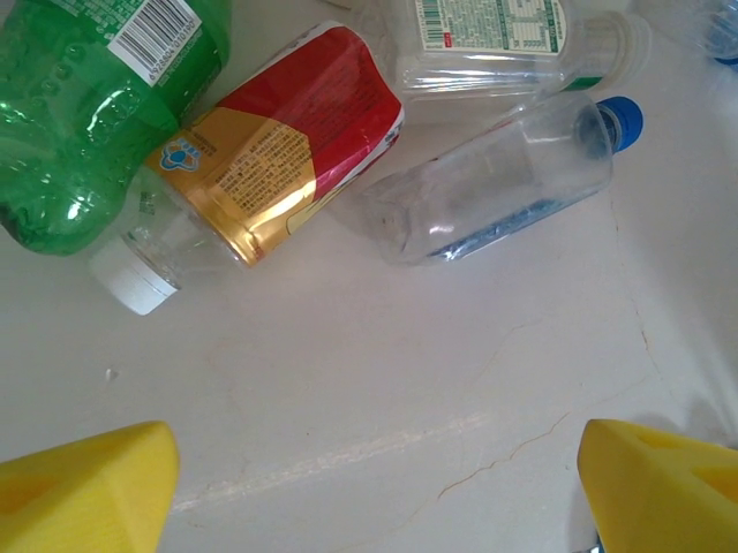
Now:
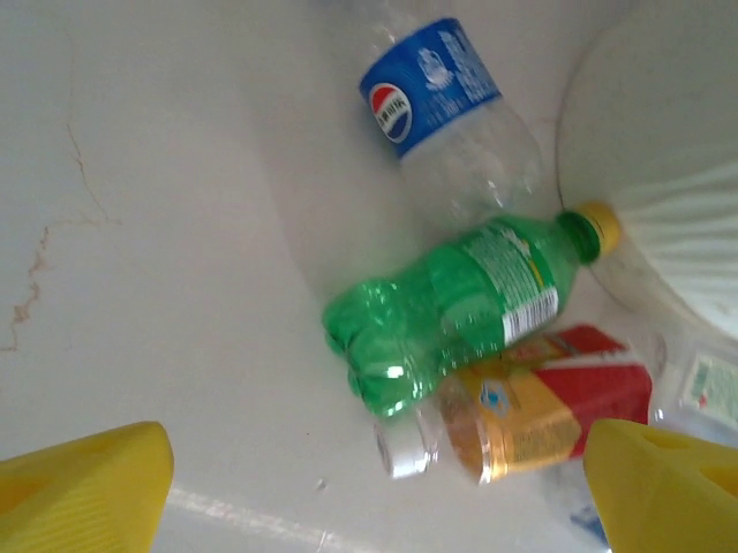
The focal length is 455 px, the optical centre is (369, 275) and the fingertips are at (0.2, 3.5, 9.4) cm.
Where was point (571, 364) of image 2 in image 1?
[258, 72]
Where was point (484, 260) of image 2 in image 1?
out of view
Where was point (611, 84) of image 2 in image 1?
out of view
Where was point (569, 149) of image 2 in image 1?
out of view
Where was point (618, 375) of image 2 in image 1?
[315, 50]
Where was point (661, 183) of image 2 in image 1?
out of view
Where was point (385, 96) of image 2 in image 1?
out of view
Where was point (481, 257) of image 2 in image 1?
out of view
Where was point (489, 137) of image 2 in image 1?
out of view
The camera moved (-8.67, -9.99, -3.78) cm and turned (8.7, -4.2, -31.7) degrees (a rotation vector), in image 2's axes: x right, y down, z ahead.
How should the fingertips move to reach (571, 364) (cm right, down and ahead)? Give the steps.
Match in image 1: (258, 72)
Lens distortion: small
Without the rotation = (258, 72) rotated by (-8.7, 4.2, 31.7) degrees = (393, 131)
Disparity in y = 131 − 364 = -233 px
Pixels from centre = 131 − 275 = -144 px
Depth = (focal length × move down − pixels from centre × move ahead) ÷ disparity = (455 × (-9.99) − (-144) × (-3.78)) ÷ (-233) = (-4545.45 − 544.32) ÷ (-233) = -5089.77 ÷ (-233) = 21.8 cm
Right of the camera = (x − centre x) × depth ÷ focal length = (571 − 369) × 21.8 ÷ 455 = 9.7 cm
Down from the camera = (y − centre y) × depth ÷ focal length = (364 − 275) × 21.8 ÷ 455 = 4.3 cm
From the fingertips = (right, down, depth) − fingertips = (9.7, 4.3, 21.8) − (0.2, 3.5, 9.4) = (9.5, 0.8, 12.4) cm
Between the fingers? no
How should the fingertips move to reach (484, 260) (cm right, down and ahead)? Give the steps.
Match in image 1: out of view, so can't triangulate
Estimated depth ≈ 20.1 cm
Right of the camera = (x − centre x) × depth ÷ focal length = (484 − 369) × 20.1 ÷ 455 = 5.1 cm
Down from the camera = (y − centre y) × depth ÷ focal length = (260 − 275) × 20.1 ÷ 455 = -0.7 cm
From the fingertips = (right, down, depth) − fingertips = (5.1, -0.7, 20.1) − (0.2, 3.5, 9.4) = (4.9, -4.2, 10.7) cm
Between the fingers? no
